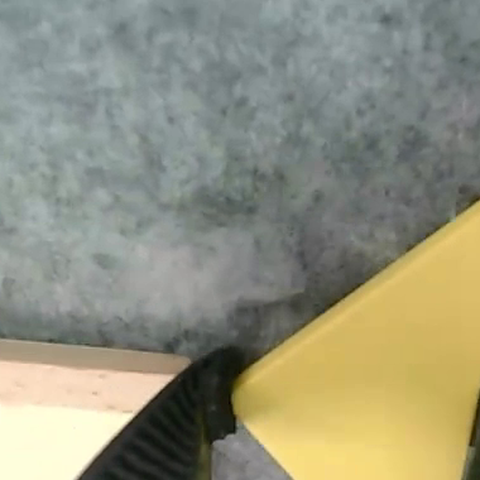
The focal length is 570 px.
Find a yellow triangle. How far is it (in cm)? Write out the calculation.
Location: (363, 403)
Edge pixels: (285, 343), (479, 388)
Size in pixels = √((479 - 285)² + (388 - 343)²) = 199 px
Physical size ≈ 3.9 cm
Depth = focal length × physical size / size in pixels = 570 × 3.9 / 199 = 11.2 cm
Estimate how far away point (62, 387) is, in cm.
11.3
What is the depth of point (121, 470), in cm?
8.8
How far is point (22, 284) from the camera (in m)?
0.116
